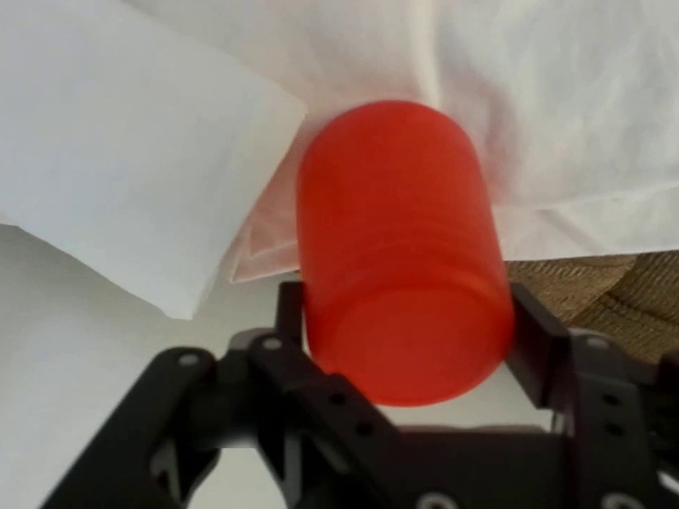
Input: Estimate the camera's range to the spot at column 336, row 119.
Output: 19.1 centimetres
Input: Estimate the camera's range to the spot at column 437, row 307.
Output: 14.4 centimetres
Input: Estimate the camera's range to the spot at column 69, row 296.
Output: 29.6 centimetres
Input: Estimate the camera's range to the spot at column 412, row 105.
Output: 18.9 centimetres
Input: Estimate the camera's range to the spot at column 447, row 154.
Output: 17.8 centimetres
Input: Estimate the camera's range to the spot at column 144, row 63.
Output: 14.9 centimetres
